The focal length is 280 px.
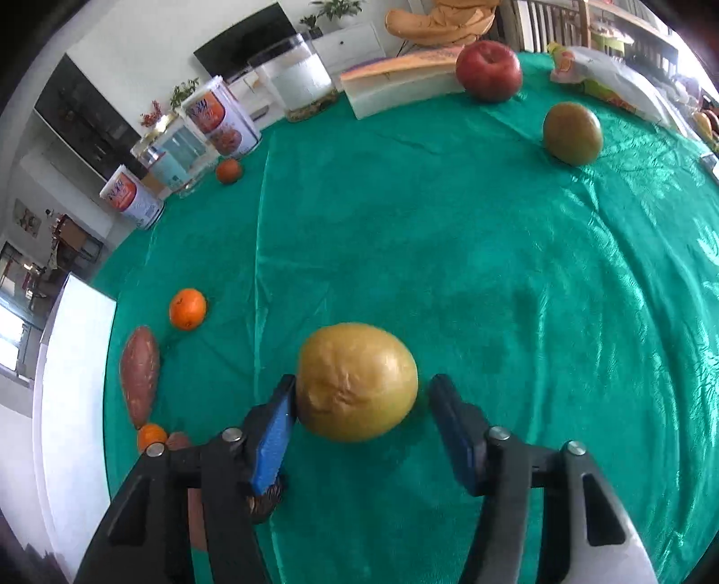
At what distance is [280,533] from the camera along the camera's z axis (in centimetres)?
11.1

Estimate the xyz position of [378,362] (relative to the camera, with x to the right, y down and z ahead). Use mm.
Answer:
(5, 19, 98)

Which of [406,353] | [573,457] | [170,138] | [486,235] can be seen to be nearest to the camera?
[573,457]

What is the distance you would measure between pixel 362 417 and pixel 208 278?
0.19m

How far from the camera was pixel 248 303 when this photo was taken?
0.18 metres

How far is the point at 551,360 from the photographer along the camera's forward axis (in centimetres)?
10.6

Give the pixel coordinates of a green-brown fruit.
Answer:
[573, 133]

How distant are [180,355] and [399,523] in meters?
0.20

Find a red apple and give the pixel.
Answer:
[489,71]

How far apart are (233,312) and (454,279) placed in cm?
15.1

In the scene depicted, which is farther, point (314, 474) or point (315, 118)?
point (315, 118)

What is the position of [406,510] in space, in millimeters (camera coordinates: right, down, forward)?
(20, 92, 101)

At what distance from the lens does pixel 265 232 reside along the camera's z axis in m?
0.21

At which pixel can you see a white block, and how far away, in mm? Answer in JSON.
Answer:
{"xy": [396, 86], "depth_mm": 217}

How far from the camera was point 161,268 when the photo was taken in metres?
0.27

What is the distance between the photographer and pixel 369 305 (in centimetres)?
15.1

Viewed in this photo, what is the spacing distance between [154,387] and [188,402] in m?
0.05

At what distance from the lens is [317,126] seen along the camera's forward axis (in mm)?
269

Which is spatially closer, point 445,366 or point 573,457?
point 573,457

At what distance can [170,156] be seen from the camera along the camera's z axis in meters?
0.27
